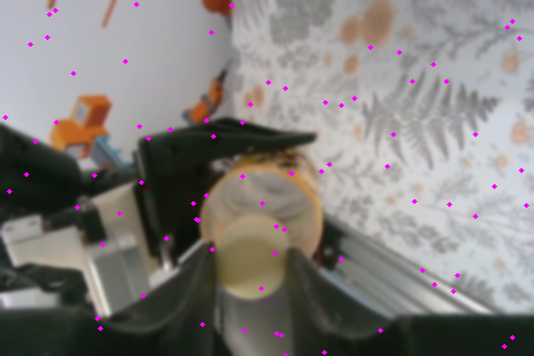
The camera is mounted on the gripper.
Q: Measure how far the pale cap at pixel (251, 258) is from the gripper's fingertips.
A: 0.3 inches
